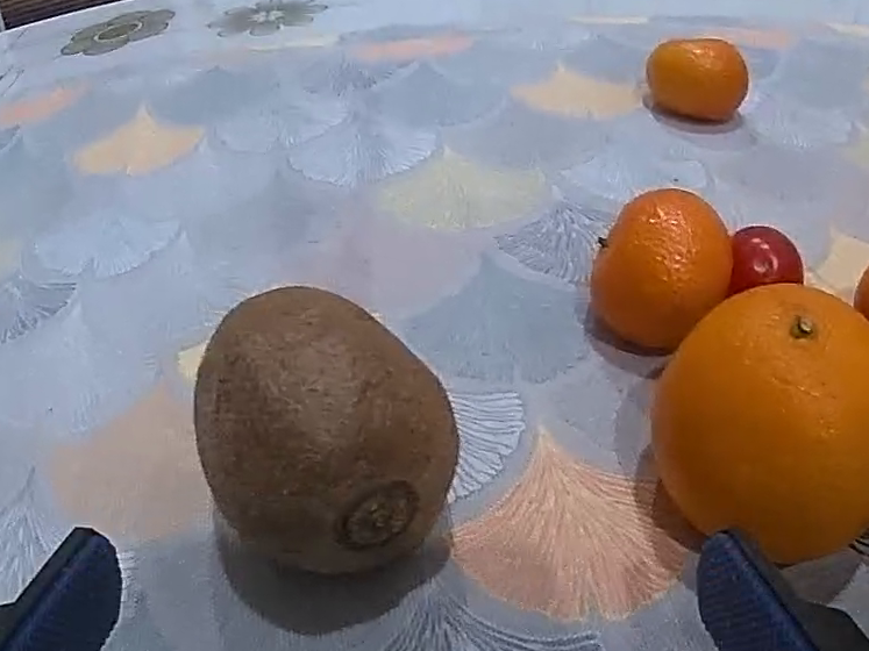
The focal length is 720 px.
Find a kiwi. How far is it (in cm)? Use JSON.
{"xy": [325, 431], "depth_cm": 11.8}
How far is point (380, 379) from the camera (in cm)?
12.5
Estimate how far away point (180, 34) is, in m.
0.437
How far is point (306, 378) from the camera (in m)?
0.122
